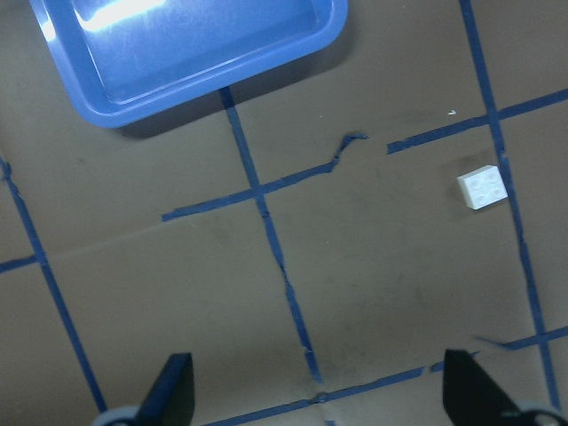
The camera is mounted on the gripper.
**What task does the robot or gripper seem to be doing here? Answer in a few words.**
Probably picking up a small object

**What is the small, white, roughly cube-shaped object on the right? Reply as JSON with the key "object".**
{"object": "white block"}

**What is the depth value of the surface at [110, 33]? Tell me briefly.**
Somewhere near 39.5 centimetres.

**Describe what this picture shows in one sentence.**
A view from above of a brownish-grey surface marked with dark blue lines, with a blue tray at the top left, a small white block on the right, and dark gripper fingers at the bottom edge.

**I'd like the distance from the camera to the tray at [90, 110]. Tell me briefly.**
About 37.6 centimetres from the camera.

